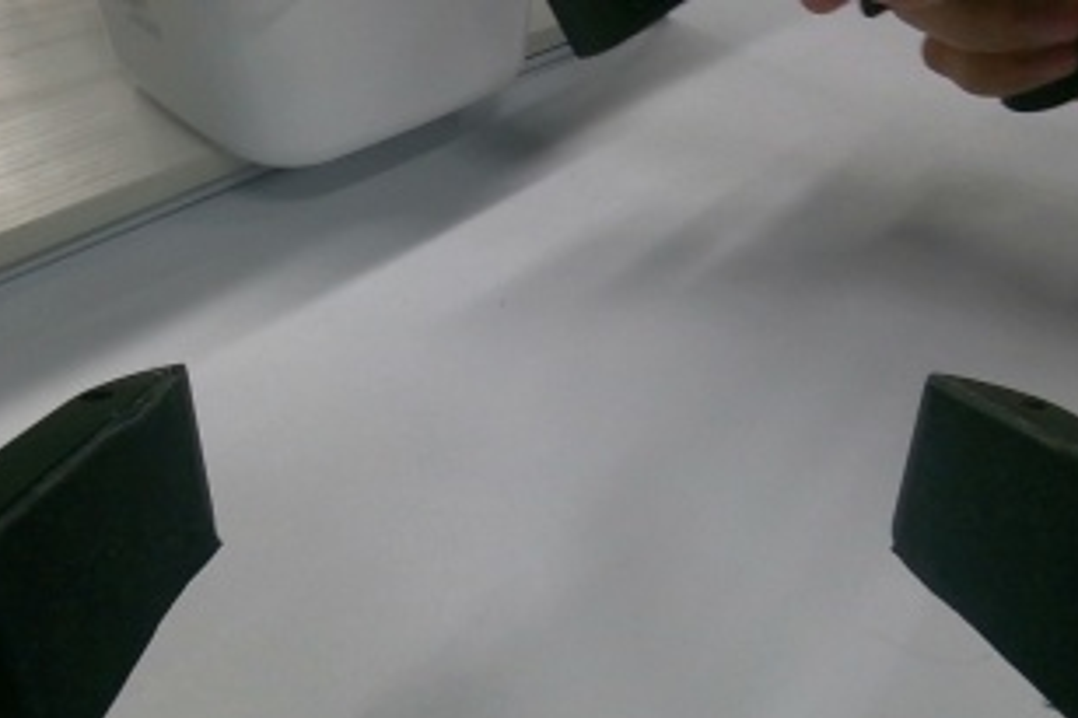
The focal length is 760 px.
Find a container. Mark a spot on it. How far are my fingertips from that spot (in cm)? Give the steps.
Where the fingertips would meet: at (565, 471), depth ≈ 11.4 cm
Container: at (323, 71), depth ≈ 20.9 cm
Forward = object depth − fingertip depth = 20.9 − 11.4 = 9.5 cm
Right of the fingertips ≈ -5.8 cm
Down from the fingertips ≈ -10.4 cm
Distance = √(forward² + right² + down²) = √(9.5² + (-5.8)² + (-10.4)²) = 15.2 cm
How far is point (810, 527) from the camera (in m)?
0.18
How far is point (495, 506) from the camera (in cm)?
17.4
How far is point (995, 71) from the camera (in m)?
0.21
